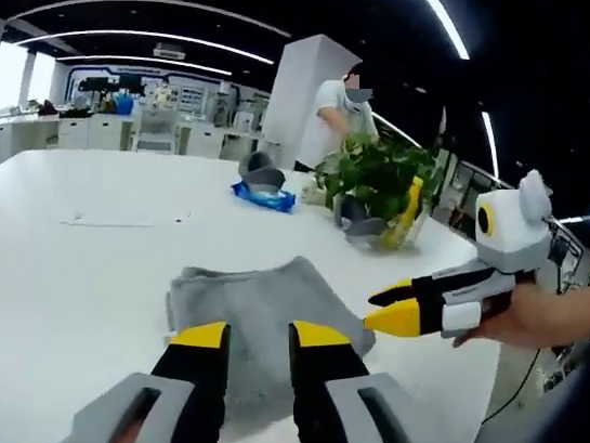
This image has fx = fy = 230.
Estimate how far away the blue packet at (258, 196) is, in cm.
63.4
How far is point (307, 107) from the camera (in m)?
2.95
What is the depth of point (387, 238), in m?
0.57
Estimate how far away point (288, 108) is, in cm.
316.3
